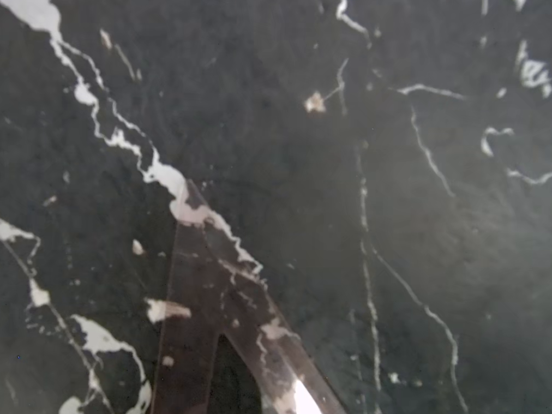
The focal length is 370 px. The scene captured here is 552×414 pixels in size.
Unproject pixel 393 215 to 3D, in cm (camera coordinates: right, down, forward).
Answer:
(2.8, 0.3, 10.1)

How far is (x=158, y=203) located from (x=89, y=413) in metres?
0.05

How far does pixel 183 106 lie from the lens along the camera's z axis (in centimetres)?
8.3

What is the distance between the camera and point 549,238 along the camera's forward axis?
115 mm

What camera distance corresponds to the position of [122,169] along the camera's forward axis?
8.0cm

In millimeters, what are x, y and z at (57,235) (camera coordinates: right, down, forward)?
(-51, 6, 76)

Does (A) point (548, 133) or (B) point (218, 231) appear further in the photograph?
(A) point (548, 133)

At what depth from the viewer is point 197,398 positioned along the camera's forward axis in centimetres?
8.9

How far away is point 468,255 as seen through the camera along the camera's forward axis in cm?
10.9

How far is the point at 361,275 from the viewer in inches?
3.94

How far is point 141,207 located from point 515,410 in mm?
118

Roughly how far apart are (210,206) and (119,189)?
22mm

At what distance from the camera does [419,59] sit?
9.9 cm

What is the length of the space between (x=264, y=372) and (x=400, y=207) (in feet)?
0.17

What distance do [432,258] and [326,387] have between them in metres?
0.04

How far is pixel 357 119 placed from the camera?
9.6 cm

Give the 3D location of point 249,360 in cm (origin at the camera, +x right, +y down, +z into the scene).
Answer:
(-0.7, 3.7, 9.3)

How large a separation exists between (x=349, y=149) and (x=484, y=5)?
4.3 cm

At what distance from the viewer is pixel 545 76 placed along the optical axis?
0.361 ft

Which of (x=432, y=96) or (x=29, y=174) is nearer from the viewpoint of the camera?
(x=29, y=174)
